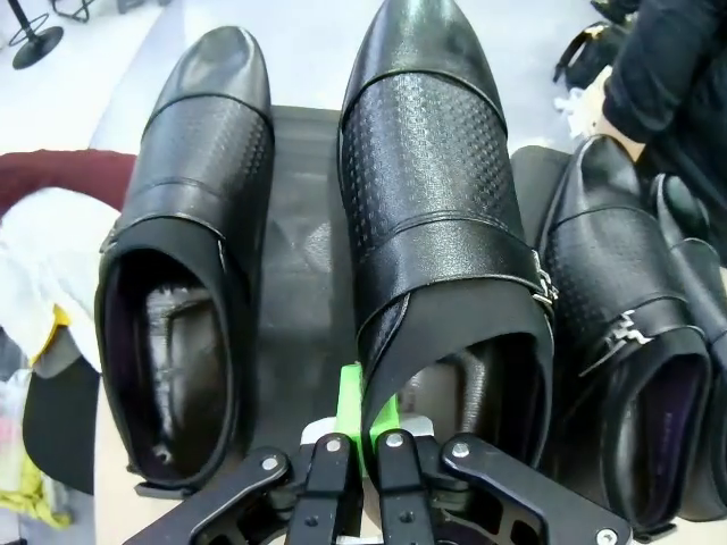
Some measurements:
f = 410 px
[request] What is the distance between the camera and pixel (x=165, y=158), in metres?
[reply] 0.180 m
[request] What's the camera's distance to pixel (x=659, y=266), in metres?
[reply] 0.208 m
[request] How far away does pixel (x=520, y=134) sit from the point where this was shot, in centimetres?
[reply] 157.2 cm
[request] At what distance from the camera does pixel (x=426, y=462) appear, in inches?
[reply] 3.8 in
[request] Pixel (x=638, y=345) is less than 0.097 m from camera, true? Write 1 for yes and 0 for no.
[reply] 0
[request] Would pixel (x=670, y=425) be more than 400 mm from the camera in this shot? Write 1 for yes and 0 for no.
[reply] 0
